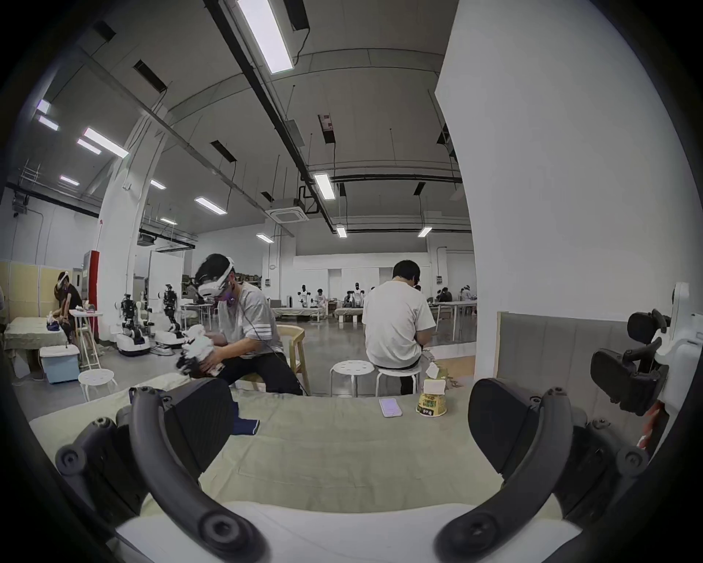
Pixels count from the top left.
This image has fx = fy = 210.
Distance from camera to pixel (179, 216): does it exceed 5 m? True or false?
True

